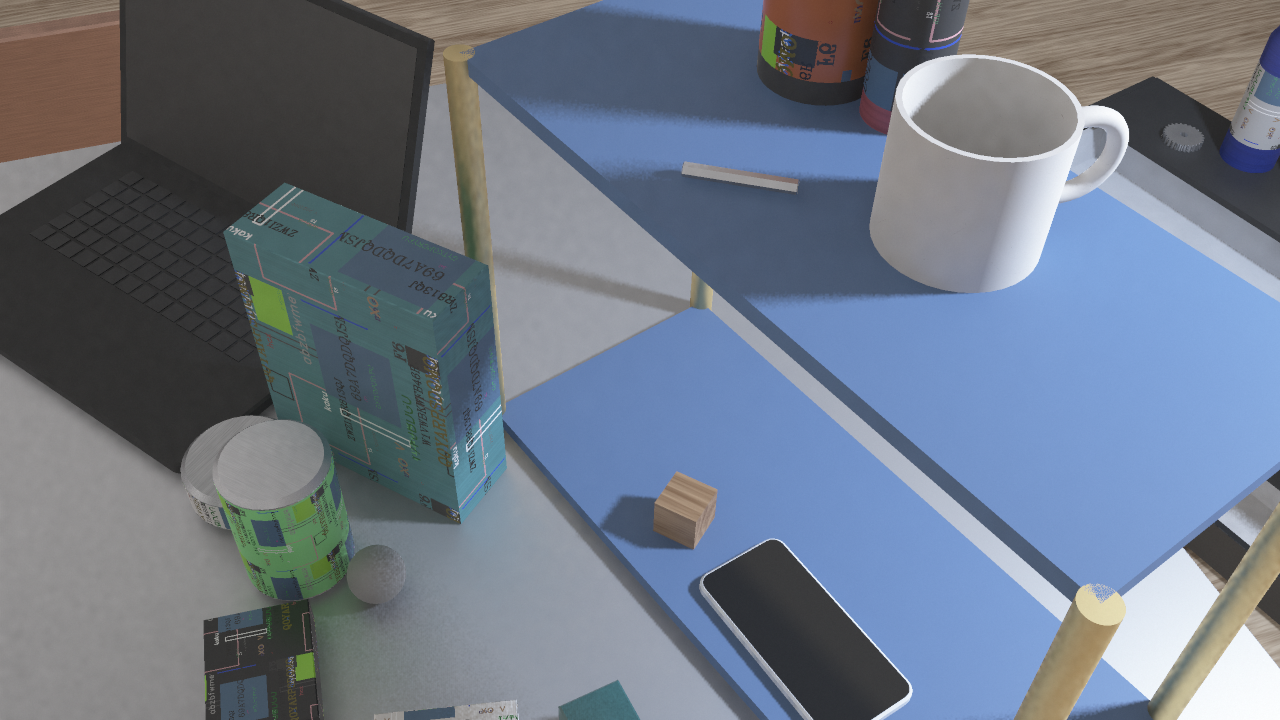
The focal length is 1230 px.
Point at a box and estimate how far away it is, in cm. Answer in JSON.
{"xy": [375, 345], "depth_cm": 78.3}
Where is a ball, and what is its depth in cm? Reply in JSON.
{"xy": [376, 574], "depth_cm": 80.8}
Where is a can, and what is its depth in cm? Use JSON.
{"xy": [285, 508], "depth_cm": 75.9}
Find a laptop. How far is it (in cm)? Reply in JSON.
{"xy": [182, 172], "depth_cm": 113.2}
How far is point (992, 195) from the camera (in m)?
0.540
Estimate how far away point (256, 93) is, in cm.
104.2
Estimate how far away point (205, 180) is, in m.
1.118
